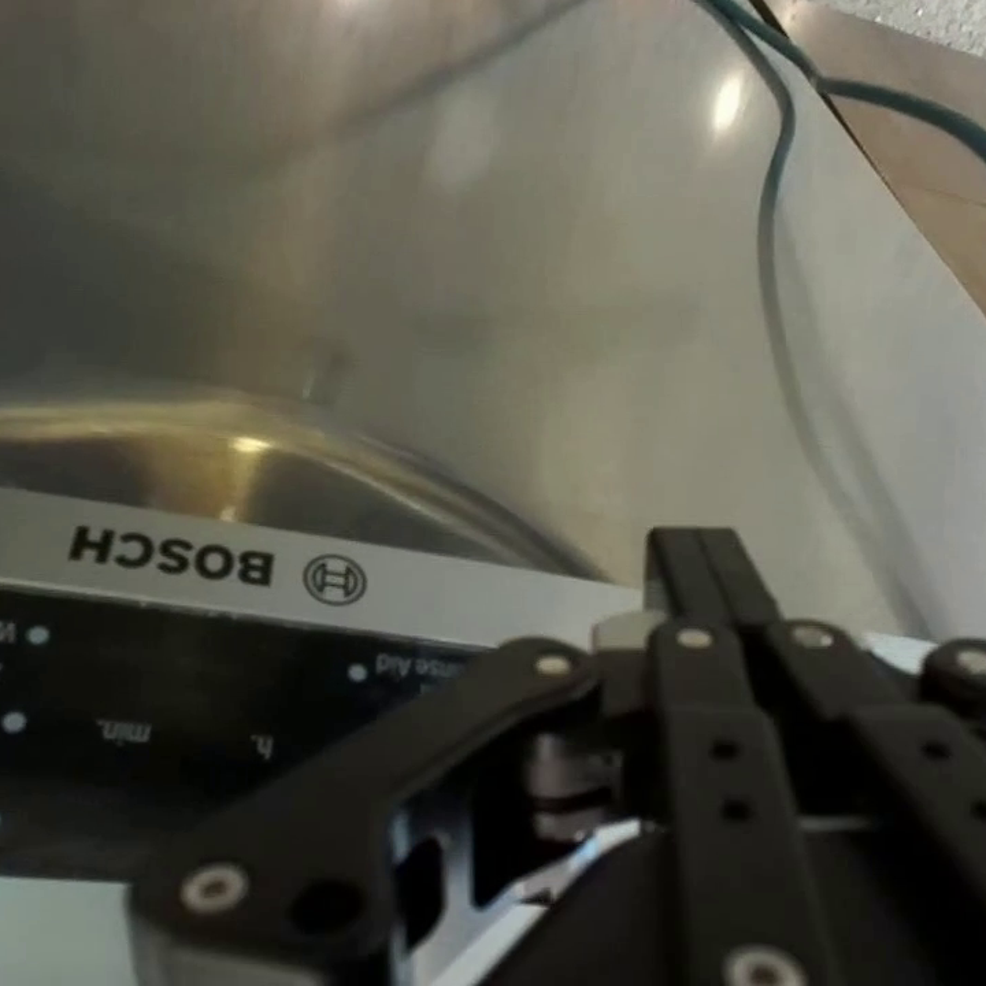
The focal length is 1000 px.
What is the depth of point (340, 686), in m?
0.174
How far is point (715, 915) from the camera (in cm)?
7.3
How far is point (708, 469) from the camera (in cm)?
28.5
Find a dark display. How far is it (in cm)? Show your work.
Position in the image: (45, 723)
Edges: (71, 877), (89, 601)
Size in the image = sqrt((89 - 71)**2 + (877 - 601)**2) = 277 px
Real size ~ 4.4 cm
Depth = focal length * real size / size in the image = 1000 * 4.4 / 277 = 15.9 cm
